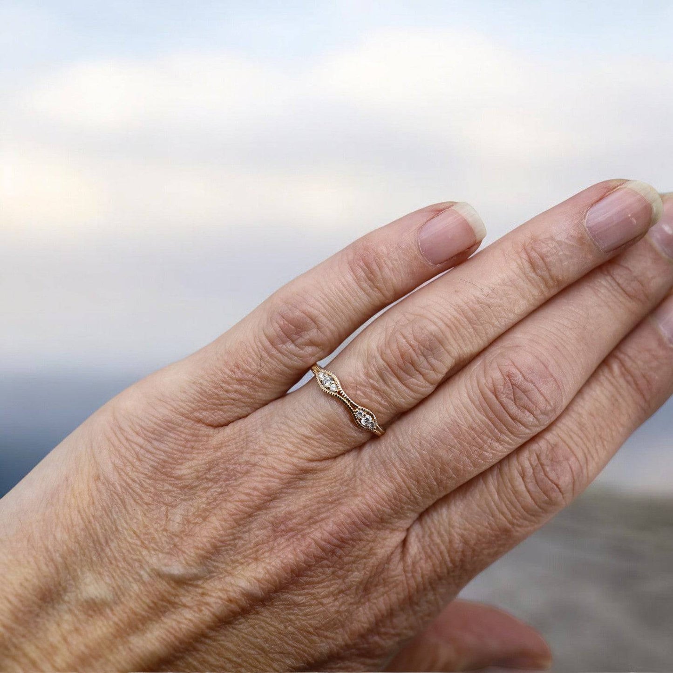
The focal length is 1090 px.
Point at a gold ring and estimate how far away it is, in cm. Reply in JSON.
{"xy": [339, 394], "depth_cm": 21.3}
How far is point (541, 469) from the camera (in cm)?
21.6
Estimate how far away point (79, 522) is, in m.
0.22
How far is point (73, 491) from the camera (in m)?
0.22
